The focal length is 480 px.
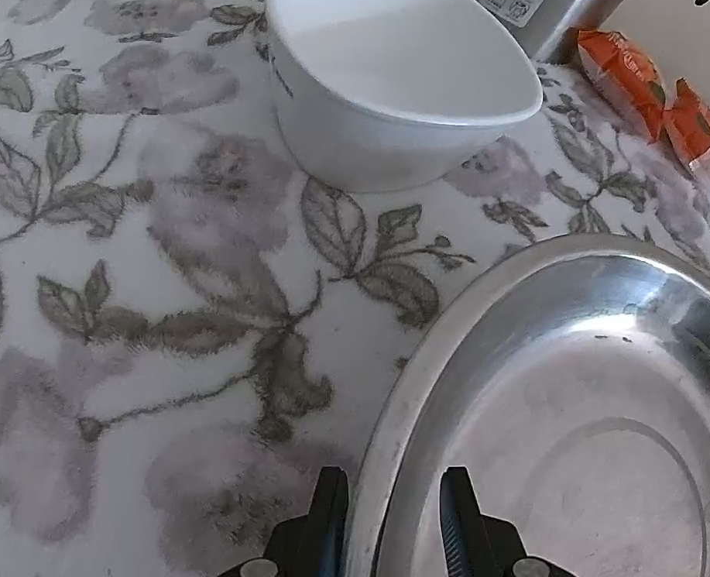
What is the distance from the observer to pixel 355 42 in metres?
0.22

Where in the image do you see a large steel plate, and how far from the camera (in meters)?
[611, 447], 0.152 meters

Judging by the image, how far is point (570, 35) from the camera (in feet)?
0.93

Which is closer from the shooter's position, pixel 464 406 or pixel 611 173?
pixel 464 406

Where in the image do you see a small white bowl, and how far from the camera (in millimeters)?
[393,75], 240 millimeters

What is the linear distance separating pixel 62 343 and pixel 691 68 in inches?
21.92

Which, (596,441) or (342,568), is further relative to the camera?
(596,441)

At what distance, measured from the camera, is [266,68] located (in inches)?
8.68

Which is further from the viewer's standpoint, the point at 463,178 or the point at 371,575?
the point at 463,178

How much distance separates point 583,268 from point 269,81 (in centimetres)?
16.7

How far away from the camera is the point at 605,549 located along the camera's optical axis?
13.5 centimetres

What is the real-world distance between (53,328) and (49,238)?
0.04m

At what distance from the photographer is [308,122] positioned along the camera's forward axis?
0.17 metres

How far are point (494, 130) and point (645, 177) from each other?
19.1 centimetres

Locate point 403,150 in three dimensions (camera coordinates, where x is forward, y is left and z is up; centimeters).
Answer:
(16.5, -1.6, 5.0)

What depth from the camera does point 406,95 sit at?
239mm

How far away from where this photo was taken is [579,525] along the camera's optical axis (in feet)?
0.45

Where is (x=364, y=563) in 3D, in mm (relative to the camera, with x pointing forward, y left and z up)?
(88, -1, -57)

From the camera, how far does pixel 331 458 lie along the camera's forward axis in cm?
15.2
